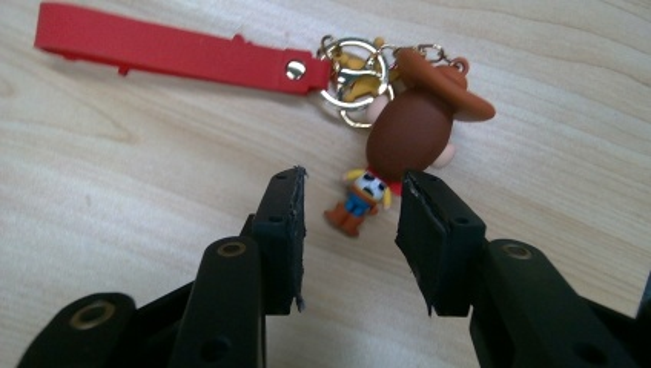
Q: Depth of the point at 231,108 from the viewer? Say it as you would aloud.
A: fourteen centimetres
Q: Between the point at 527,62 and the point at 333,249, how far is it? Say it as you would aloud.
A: twelve centimetres
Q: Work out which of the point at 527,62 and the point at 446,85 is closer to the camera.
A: the point at 446,85
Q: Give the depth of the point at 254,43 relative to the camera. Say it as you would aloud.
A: fourteen centimetres
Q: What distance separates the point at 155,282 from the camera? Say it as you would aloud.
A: thirteen centimetres
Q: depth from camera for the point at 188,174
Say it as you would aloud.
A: thirteen centimetres
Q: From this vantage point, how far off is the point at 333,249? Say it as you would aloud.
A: fourteen centimetres
